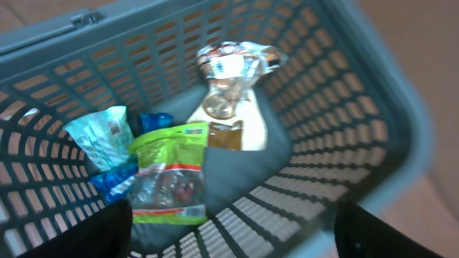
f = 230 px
Q: Would turning the camera left swing it away from or toward the blue packet located at (113, 182)?
A: toward
Q: Compared with the left side of the image, does the right side show more or less of the blue packet located at (113, 182)?
A: less
